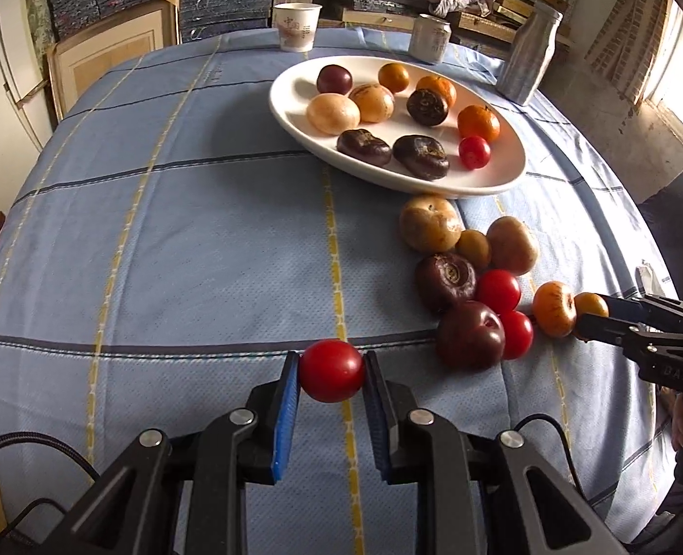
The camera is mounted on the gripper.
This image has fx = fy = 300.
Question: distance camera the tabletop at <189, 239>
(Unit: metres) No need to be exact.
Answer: Approximately 0.19 metres.

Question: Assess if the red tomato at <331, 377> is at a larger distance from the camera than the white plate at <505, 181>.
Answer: No.

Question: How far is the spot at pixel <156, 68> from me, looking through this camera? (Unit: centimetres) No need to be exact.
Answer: Approximately 34 centimetres.

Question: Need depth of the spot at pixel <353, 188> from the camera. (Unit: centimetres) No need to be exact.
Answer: Approximately 22 centimetres.

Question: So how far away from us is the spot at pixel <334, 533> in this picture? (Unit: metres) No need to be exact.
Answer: Approximately 0.11 metres.

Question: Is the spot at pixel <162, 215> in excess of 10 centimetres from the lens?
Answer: Yes.

